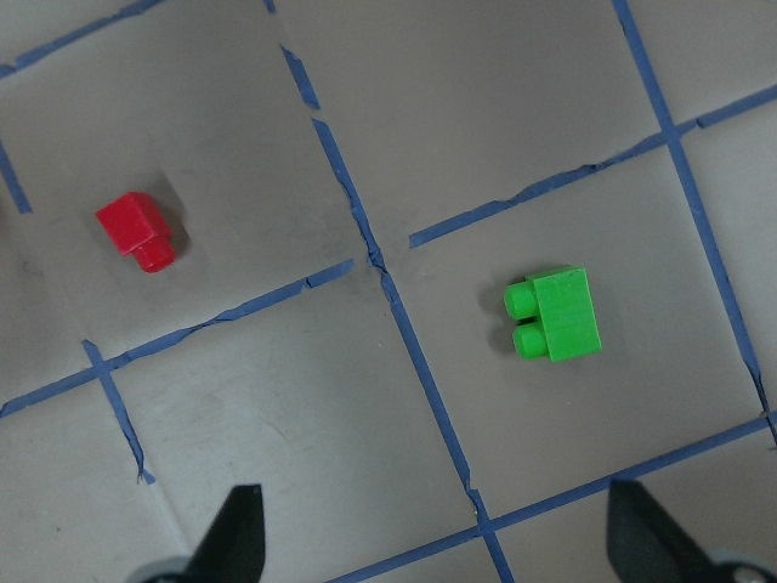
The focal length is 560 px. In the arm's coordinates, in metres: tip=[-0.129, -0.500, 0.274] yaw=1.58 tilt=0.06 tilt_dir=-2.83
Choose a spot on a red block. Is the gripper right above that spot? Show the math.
Red block: at (136, 227)
Going straight down, the gripper lands at: (414, 345)
Offset right in the picture ≈ -0.200 m
Offset up in the picture ≈ 0.095 m
Picture right, in the arm's axes = (cos(yaw), sin(yaw)) = (cos(1.58), sin(1.58)) = (-0.009, 1.000)
Picture up, in the arm's axes = (-sin(yaw), cos(yaw)) = (-1.000, -0.009)
Move = offset right × picture right + offset up × picture up = -0.200 × (-0.009, 1.000) + 0.095 × (-1.000, -0.009) = (-0.093, -0.201) m
New position = tip + move = (-0.129, -0.500) + (-0.093, -0.201) = (-0.222, -0.701) m
Distance to move = √((-0.093)² + (-0.201)²) = 0.221 m
Lined up (within 0.02 m)? 0.221 ≥ 0.02, so no
